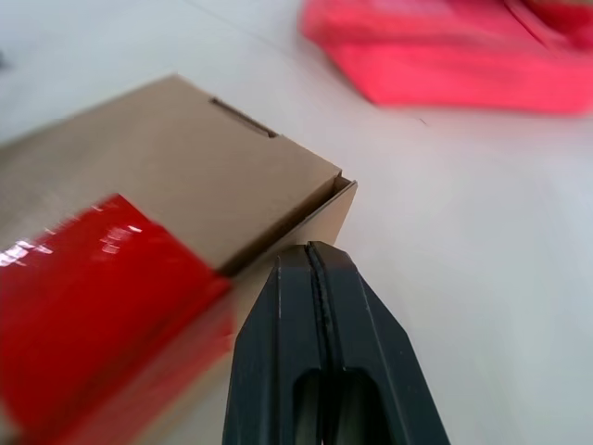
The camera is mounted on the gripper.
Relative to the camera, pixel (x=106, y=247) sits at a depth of 8.5 centimeters.
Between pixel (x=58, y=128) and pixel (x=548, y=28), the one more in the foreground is pixel (x=58, y=128).
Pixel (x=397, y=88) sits 25.0 centimeters from the camera.
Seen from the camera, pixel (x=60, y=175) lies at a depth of 10.0 centimeters.
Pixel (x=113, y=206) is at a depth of 9.4 centimeters.
